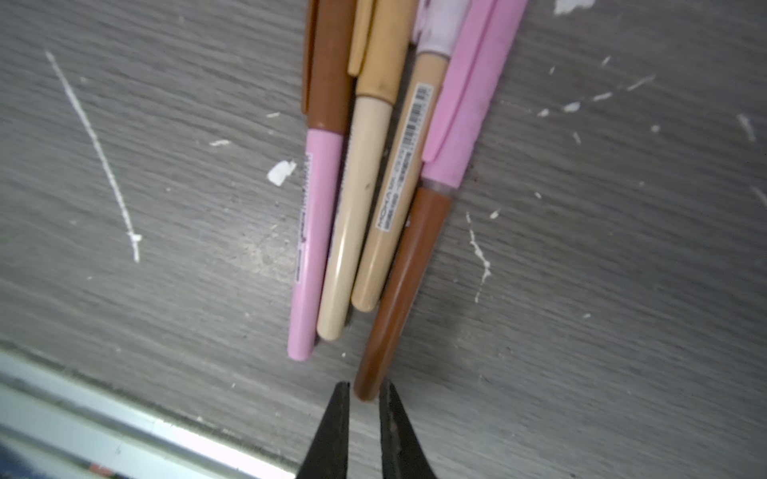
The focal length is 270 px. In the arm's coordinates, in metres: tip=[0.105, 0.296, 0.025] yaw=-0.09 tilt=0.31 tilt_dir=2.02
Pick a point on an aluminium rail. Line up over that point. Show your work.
Aluminium rail: pixel (124, 431)
Spot straight below the gripper: (366, 380)
Offset right in the picture ≈ -0.121 m
Offset up in the picture ≈ -0.044 m
Picture right, in the arm's axes = (cos(yaw), sin(yaw)) = (cos(-0.09), sin(-0.09)) = (0.996, -0.090)
Picture up, in the arm's axes = (-sin(yaw), cos(yaw)) = (0.090, 0.996)
Move = offset right × picture right + offset up × picture up = -0.121 × (0.996, -0.090) + (-0.044) × (0.090, 0.996) = (-0.124, -0.033) m
Goal = tip + move = (0.105, 0.296) + (-0.124, -0.033) = (-0.019, 0.263) m
Distance to move = √((-0.124)² + (-0.033)²) = 0.128 m
Already lined up (within 0.02 m)? 0.128 ≥ 0.02, so no
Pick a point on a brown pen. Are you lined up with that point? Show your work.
Brown pen: pixel (398, 290)
Spot straight below the gripper: (366, 380)
Offset right in the picture ≈ 0.011 m
Offset up in the picture ≈ 0.034 m
Picture right, in the arm's axes = (cos(yaw), sin(yaw)) = (cos(-0.09), sin(-0.09)) = (0.996, -0.090)
Picture up, in the arm's axes = (-sin(yaw), cos(yaw)) = (0.090, 0.996)
Move = offset right × picture right + offset up × picture up = 0.011 × (0.996, -0.090) + 0.034 × (0.090, 0.996) = (0.014, 0.033) m
Goal = tip + move = (0.105, 0.296) + (0.014, 0.033) = (0.119, 0.329) m
Distance to move = √(0.014² + 0.033²) = 0.036 m
Lined up (within 0.02 m)? 0.036 ≥ 0.02, so no
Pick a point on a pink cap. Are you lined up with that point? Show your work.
Pink cap: pixel (468, 95)
Spot straight below the gripper: (366, 380)
Offset right in the picture ≈ 0.030 m
Offset up in the picture ≈ 0.092 m
Picture right, in the arm's axes = (cos(yaw), sin(yaw)) = (cos(-0.09), sin(-0.09)) = (0.996, -0.090)
Picture up, in the arm's axes = (-sin(yaw), cos(yaw)) = (0.090, 0.996)
Move = offset right × picture right + offset up × picture up = 0.030 × (0.996, -0.090) + 0.092 × (0.090, 0.996) = (0.038, 0.089) m
Goal = tip + move = (0.105, 0.296) + (0.038, 0.089) = (0.143, 0.385) m
Distance to move = √(0.038² + 0.089²) = 0.097 m
Lined up (within 0.02 m)? 0.097 ≥ 0.02, so no
